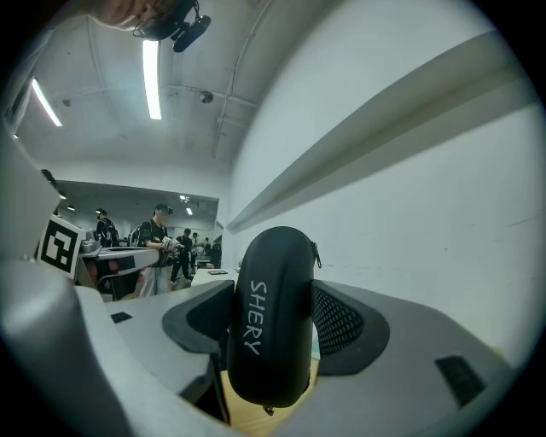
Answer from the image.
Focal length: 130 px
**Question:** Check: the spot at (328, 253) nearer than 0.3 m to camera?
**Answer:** No

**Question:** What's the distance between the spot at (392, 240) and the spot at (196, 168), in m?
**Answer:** Approximately 3.332 m

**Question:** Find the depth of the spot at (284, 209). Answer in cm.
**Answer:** Approximately 94.6 cm

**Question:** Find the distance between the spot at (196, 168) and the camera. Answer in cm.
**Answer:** Approximately 260.1 cm

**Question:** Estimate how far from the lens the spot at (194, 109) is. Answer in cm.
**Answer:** Approximately 163.0 cm

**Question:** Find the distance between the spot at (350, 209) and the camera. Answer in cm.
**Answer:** Approximately 48.7 cm

